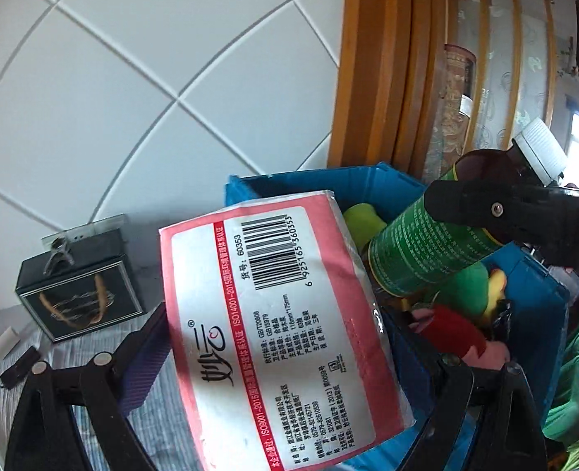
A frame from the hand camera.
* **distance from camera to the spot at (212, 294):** 9.1 cm
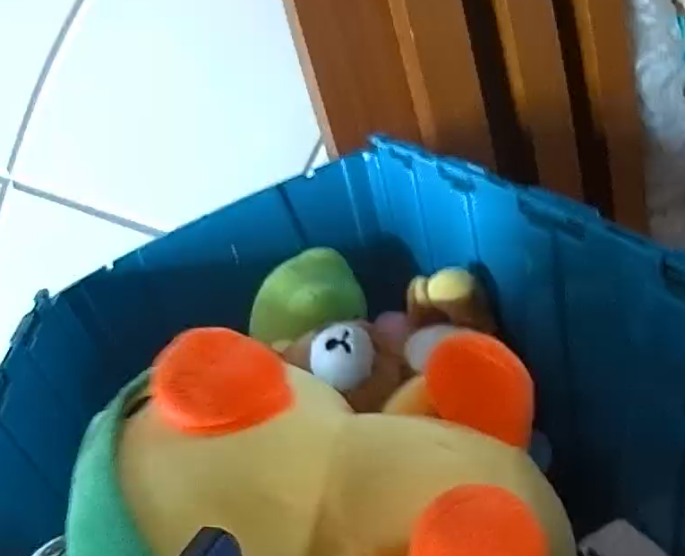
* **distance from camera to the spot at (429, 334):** 35.5 cm
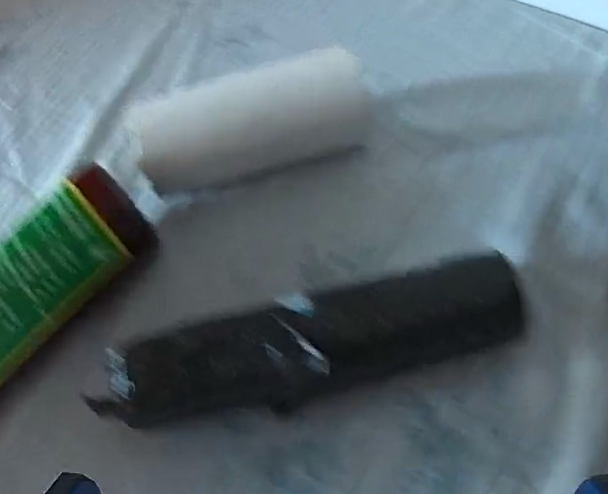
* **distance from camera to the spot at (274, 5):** 31.2 cm
